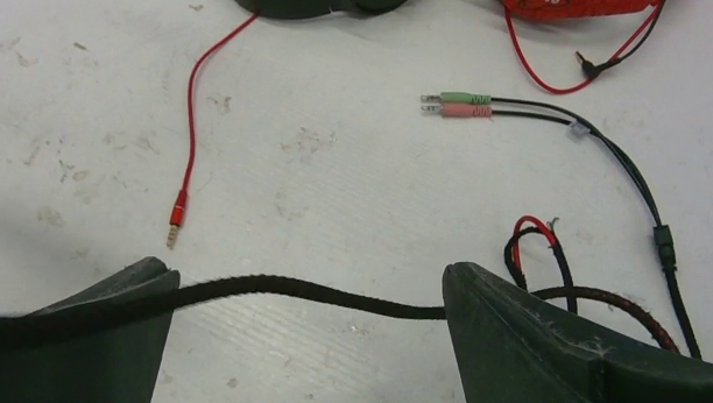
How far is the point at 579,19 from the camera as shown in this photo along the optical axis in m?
0.40

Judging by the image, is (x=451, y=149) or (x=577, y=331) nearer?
(x=577, y=331)

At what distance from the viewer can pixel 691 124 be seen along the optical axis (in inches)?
14.39

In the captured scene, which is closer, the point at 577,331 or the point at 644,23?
the point at 577,331

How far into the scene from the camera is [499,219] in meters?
0.33

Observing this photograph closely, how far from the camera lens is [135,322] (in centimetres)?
11.4

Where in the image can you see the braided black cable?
[294,290]

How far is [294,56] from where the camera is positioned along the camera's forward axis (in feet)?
1.22

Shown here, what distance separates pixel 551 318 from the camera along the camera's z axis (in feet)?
0.33

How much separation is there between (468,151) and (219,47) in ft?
0.65

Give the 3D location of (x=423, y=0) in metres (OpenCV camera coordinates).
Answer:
(0.052, -0.157, 0.402)

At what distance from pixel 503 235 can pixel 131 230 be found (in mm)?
232

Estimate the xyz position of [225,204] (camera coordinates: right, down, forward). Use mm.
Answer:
(-84, 2, 318)

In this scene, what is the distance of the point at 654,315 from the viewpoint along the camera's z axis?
305 mm

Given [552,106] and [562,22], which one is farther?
[562,22]

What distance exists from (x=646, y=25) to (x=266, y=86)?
0.27 meters

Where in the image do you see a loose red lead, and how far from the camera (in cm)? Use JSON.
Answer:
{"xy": [191, 118], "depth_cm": 34.4}

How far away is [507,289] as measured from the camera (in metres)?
0.12

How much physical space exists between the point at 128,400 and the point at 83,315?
0.090 ft
